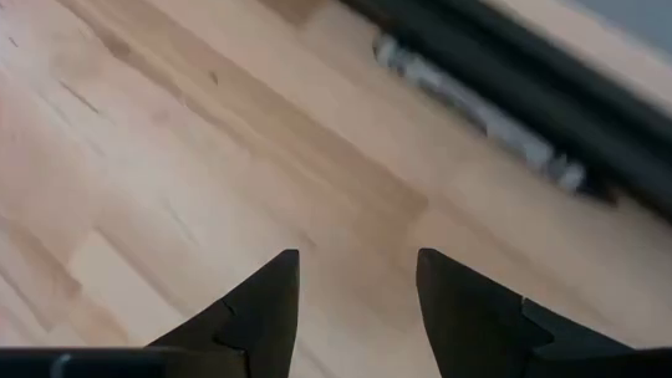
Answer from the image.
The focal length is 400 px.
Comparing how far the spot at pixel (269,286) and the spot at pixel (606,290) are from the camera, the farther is the spot at pixel (606,290).
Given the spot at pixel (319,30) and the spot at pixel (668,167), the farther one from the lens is the spot at pixel (319,30).
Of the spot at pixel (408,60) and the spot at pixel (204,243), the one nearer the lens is the spot at pixel (408,60).
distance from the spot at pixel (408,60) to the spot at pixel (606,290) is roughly 9.6 centimetres
